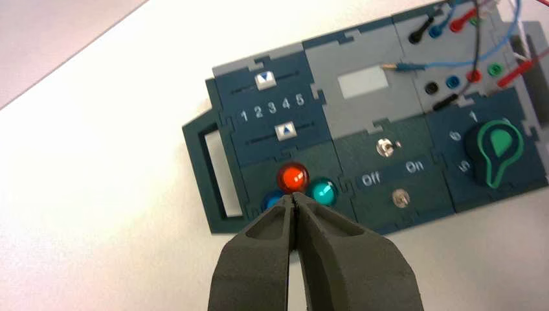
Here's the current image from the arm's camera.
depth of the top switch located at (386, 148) 286 mm
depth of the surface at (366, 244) 81 mm
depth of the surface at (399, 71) 292 mm
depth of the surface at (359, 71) 293 mm
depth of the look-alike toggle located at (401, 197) 285 mm
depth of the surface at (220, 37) 388 mm
